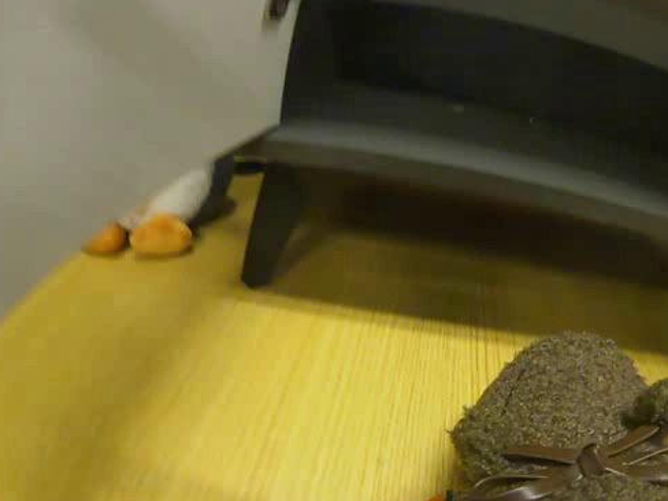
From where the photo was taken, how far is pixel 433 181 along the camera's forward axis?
0.245 metres

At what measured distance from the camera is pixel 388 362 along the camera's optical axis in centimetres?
25.1

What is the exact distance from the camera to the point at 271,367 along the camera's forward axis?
9.79 inches

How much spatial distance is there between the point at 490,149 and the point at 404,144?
6.0 cm

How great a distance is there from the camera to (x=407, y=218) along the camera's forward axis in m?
0.416

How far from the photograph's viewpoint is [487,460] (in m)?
0.117

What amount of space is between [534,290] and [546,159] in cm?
12.0

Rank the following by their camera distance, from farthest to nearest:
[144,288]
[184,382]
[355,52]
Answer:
[355,52]
[144,288]
[184,382]

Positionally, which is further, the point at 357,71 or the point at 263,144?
the point at 357,71

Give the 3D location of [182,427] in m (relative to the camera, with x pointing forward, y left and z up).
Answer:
(0.209, 0.088, -0.100)

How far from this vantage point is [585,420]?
0.118m

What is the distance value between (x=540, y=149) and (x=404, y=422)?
0.233 metres

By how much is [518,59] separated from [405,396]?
37.4 centimetres

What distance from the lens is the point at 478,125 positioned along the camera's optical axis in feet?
1.068

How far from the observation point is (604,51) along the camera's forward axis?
341 mm

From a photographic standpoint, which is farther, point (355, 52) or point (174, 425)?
point (355, 52)

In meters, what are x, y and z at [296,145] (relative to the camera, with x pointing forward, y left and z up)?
(0.255, 0.025, 0.070)

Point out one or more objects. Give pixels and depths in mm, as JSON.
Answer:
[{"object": "wooden floor", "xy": [185, 429], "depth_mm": 209}]
